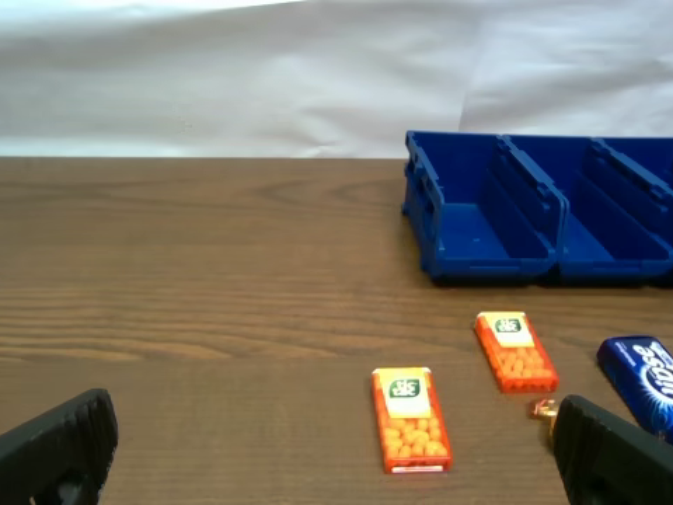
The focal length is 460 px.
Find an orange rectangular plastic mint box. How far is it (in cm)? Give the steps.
Pixel: (405, 394)
Edges: (403, 367), (419, 470)
Size in the image = √((419 - 403)² + (470 - 367)²) = 104 px
Real size ≈ 6.3 cm
Distance = focal length × real size / size in the image = 460 × 6.3 / 104 = 27.9 cm
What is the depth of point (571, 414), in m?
0.086
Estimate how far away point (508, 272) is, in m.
0.371
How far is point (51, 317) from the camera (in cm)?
34.5
